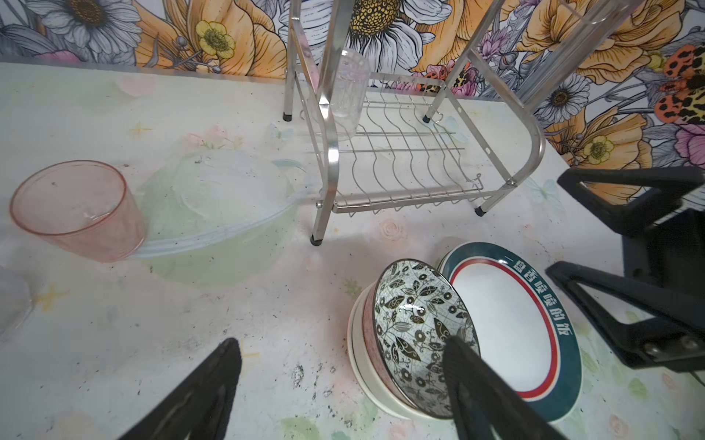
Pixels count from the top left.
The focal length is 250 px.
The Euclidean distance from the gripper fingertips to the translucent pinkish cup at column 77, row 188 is 12 inches.
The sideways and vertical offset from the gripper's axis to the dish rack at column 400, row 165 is 4 inches to the right and 2 inches down.
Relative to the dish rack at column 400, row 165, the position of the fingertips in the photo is lower.
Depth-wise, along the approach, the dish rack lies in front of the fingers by 15 inches.
